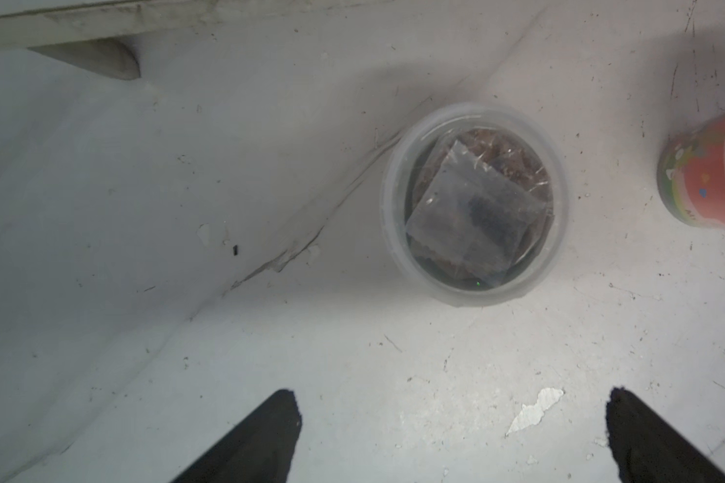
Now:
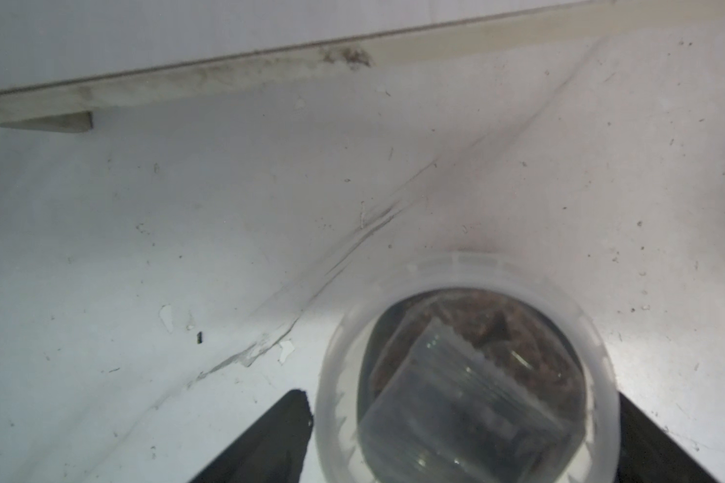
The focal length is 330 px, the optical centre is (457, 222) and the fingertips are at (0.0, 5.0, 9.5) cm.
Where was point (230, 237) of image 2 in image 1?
[264, 163]
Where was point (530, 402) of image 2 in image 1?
[520, 192]
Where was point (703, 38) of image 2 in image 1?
[605, 11]
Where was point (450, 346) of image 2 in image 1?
[468, 160]
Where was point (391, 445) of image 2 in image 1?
[431, 234]
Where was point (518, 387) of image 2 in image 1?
[512, 184]
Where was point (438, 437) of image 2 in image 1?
[461, 225]
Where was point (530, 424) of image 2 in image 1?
[521, 208]
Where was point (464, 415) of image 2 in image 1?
[478, 206]
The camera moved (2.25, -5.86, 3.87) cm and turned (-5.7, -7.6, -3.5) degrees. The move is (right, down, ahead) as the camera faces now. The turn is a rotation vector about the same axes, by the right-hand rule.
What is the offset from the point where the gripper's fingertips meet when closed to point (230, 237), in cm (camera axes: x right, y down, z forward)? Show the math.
In image 1: (264, 163)
Lens distortion: small
With the camera's turn undone = (264, 163) rotated by (5.7, 7.6, 3.5) degrees = (320, 123)
Parallax in y = 123 - 237 = -114 px
Pixels from centre = 123 - 222 = -99 px
Depth = (focal length * move down - pixels from centre * move ahead) / parallax = (330 * (-5.86) - (-99) * 3.87) / (-114) = (-1933.8 - (-383.13)) / (-114) = -1550.67 / (-114) = 13.6 cm
Right of the camera = (x - centre x) * depth / focal length = (230 - 457) * 13.6 / 330 = -9.4 cm
Down from the camera = (y - centre y) * depth / focal length = (237 - 222) * 13.6 / 330 = 0.6 cm
Offset = (right, down, depth) - fingertips = (-9.4, 0.6, 13.6) - (0.0, 5.0, 9.5) = (-9.4, -4.4, 4.1) cm
Would closing now pinch that exact spot? no
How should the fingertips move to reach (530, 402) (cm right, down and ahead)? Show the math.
In image 1: (520, 192)
Lens distortion: small
With the camera's turn undone = (520, 192) rotated by (5.7, 7.6, 3.5) degrees = (571, 162)
Parallax in y = 162 - 402 = -240 px
Pixels from centre = 162 - 222 = -60 px
Depth = (focal length * move down - pixels from centre * move ahead) / parallax = (330 * (-5.86) - (-60) * 3.87) / (-240) = (-1933.8 - (-232.2)) / (-240) = -1701.6 / (-240) = 7.1 cm
Right of the camera ≈ 1.6 cm
Down from the camera ≈ 3.6 cm
Offset = (right, down, depth) - fingertips = (1.6, 3.6, 7.1) - (0.0, 5.0, 9.5) = (1.6, -1.4, -2.4) cm
Would closing now pinch that exact spot? no
